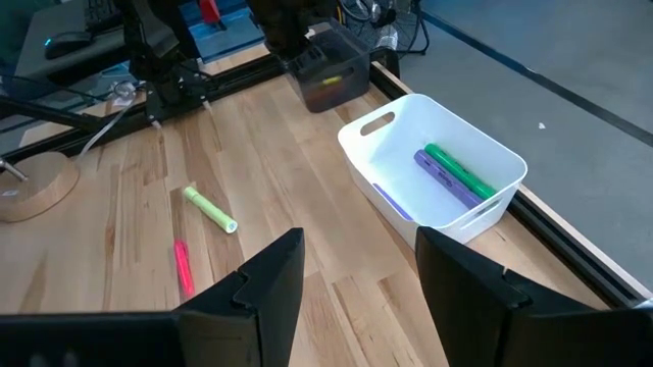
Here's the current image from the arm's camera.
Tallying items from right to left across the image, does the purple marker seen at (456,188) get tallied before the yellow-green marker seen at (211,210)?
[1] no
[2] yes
2

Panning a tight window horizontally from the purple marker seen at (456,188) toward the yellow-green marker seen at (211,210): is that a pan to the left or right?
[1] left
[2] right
1

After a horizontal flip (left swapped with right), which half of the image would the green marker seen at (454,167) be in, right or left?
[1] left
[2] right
1

